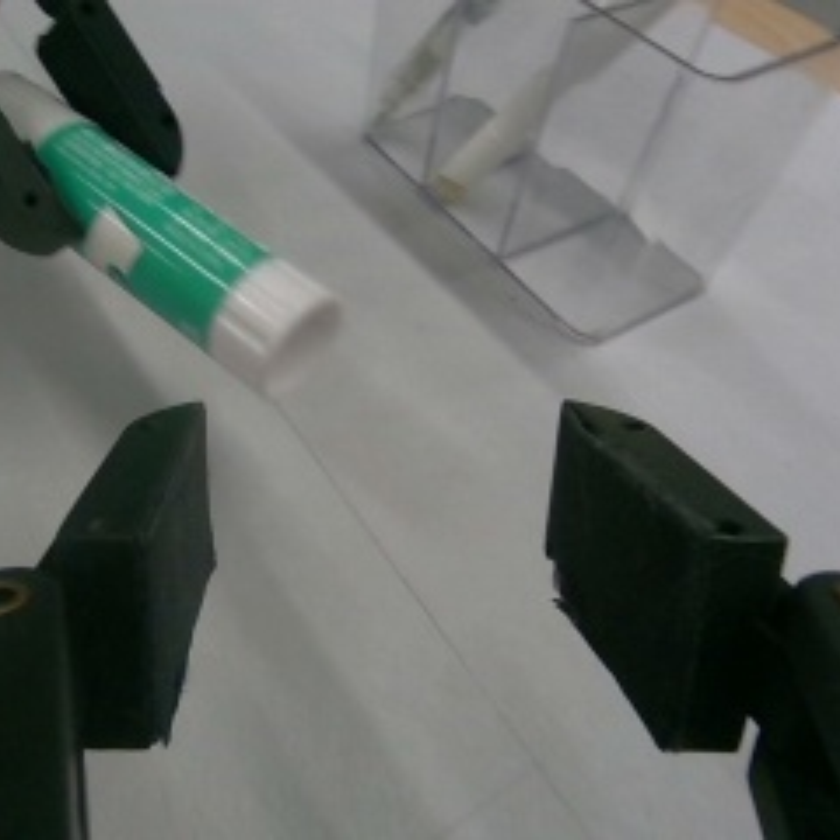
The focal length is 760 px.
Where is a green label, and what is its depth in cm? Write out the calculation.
Position in the image: (162, 246)
Edges: (106, 268), (170, 180)
Apparent size = √((170 − 106)² + (268 − 180)²) = 109 px
Real size ≈ 2.2 cm
Distance = focal length × real size / apparent size = 760 × 2.2 / 109 = 15.3 cm
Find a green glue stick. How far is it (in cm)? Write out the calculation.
Position in the image: (239, 302)
Edges: (112, 274), (175, 186)
Apparent size = √((175 − 112)² + (274 − 186)²) = 108 px
Real size ≈ 2.2 cm
Distance = focal length × real size / apparent size = 760 × 2.2 / 108 = 15.5 cm
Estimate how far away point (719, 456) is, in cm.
20.9
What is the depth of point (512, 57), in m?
0.206
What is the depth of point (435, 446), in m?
0.206
